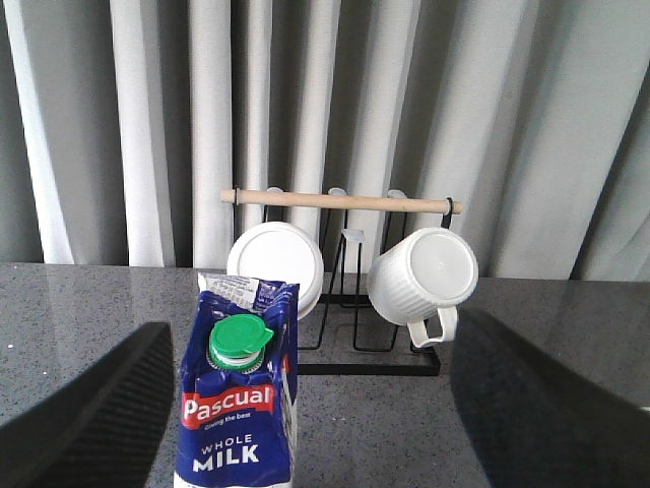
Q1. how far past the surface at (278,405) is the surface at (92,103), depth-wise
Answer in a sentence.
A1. Relative to the surface at (278,405), the surface at (92,103) is further back by 332 millimetres.

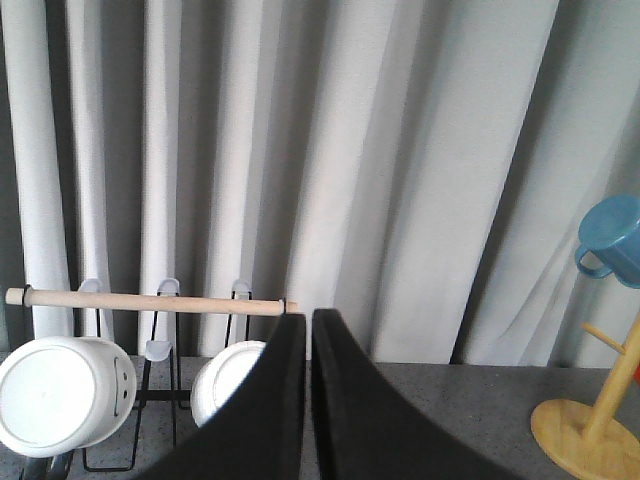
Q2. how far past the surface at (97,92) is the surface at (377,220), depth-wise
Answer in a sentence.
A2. Relative to the surface at (97,92), the surface at (377,220) is further back by 154 millimetres.

